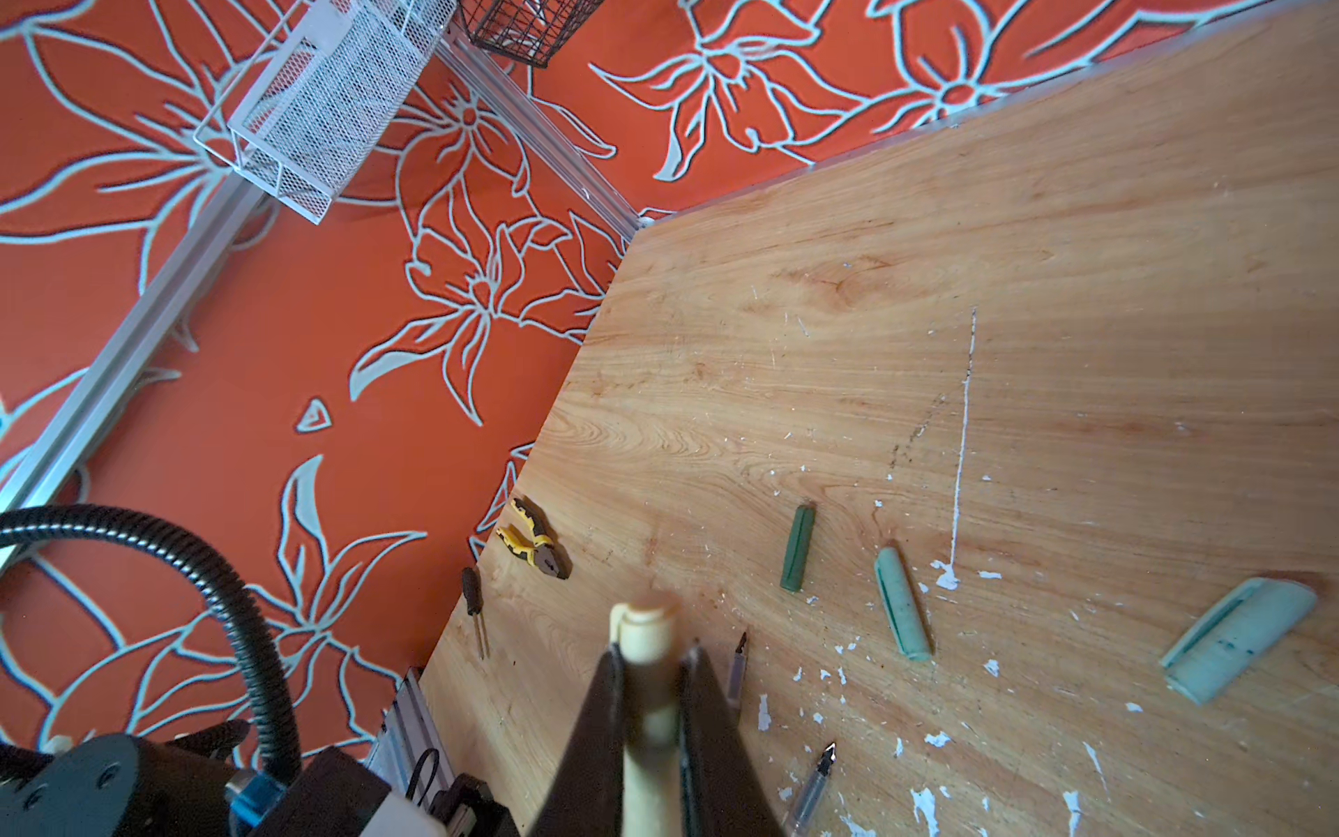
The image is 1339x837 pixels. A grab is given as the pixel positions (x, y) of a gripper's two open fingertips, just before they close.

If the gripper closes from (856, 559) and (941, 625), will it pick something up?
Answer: No

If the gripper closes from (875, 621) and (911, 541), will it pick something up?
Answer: No

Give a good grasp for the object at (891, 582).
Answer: [[875, 546], [929, 676]]

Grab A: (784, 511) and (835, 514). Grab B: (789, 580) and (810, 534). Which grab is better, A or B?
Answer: A

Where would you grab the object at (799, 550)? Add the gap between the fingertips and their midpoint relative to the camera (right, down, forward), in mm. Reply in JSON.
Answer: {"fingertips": [[781, 545], [823, 555]], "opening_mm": 34, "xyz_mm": [105, 97, 335]}

